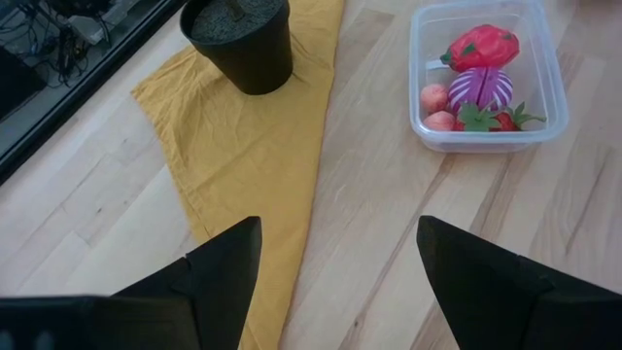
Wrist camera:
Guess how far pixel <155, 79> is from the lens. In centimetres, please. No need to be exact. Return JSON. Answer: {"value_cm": 45}
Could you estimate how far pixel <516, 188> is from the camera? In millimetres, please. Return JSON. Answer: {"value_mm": 279}
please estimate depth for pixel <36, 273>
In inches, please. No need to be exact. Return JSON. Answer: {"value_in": 14}
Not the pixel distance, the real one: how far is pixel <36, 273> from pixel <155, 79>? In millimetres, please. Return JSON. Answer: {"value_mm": 280}
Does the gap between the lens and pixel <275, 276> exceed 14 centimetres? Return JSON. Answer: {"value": true}
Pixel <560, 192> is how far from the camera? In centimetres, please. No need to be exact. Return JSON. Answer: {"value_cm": 27}
